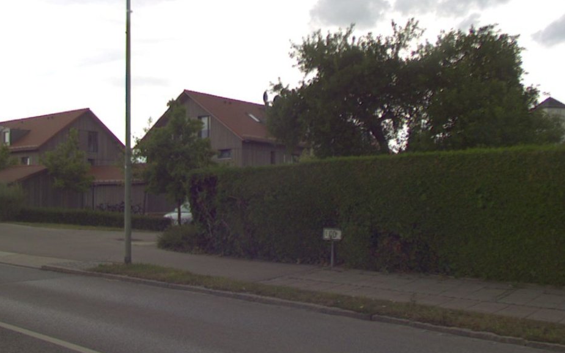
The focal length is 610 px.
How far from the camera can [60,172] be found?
33106mm

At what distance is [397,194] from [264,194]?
9.22ft

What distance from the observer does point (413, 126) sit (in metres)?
19.5

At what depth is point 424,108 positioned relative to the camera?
17.0 m

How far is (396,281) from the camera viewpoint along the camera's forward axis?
35.4 feet

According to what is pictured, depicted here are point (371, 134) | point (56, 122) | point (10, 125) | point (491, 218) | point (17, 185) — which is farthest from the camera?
point (10, 125)

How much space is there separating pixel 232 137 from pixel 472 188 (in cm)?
3775

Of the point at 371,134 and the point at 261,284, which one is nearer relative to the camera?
the point at 261,284

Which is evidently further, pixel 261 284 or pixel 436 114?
pixel 436 114

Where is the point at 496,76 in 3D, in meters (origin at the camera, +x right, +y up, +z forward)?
(5.80, 2.70, 18.01)

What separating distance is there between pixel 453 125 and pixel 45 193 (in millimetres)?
26112

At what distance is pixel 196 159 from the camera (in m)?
23.5

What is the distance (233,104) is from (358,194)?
4375 cm

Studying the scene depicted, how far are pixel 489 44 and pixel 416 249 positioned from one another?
9.77 m

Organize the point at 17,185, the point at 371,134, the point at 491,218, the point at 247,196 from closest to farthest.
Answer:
1. the point at 491,218
2. the point at 247,196
3. the point at 371,134
4. the point at 17,185

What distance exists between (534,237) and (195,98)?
4202 cm

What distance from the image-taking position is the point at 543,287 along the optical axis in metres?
10.0

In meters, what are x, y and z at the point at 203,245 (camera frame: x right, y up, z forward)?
(-1.92, -1.62, 14.57)

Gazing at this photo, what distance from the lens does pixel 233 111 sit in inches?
2055

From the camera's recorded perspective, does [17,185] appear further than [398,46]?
Yes

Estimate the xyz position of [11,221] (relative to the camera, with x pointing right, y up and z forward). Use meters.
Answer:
(-13.45, -2.21, 28.79)

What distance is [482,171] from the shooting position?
33.3 feet

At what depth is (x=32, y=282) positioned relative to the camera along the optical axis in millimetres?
10467
